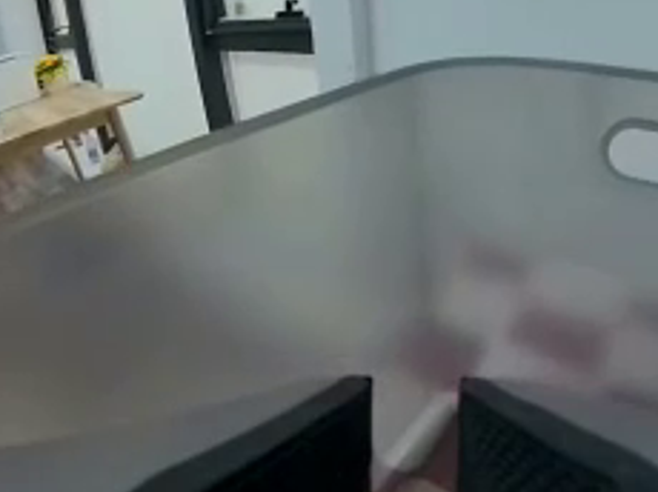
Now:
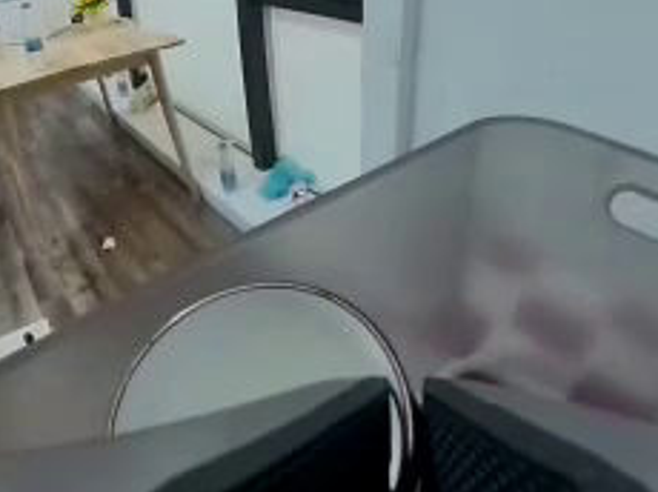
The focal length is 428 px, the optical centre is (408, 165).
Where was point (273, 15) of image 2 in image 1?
[231, 59]
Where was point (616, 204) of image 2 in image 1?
[616, 150]
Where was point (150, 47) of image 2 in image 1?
[108, 103]
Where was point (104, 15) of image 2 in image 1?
[64, 80]
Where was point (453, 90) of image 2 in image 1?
hidden
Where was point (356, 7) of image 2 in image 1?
[307, 36]
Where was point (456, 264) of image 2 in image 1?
[421, 270]
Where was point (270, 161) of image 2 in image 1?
hidden
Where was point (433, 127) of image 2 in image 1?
hidden
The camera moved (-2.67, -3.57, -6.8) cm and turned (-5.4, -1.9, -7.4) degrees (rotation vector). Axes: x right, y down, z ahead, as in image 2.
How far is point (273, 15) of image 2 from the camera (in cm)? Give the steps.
Match in image 1: (231, 59)
Lens distortion: too large to triangulate
Depth by eye ≈ 147.4 cm
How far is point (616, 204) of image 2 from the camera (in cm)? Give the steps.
Match in image 1: (616, 150)
Lens distortion: too large to triangulate
Depth by eye ≈ 25.5 cm
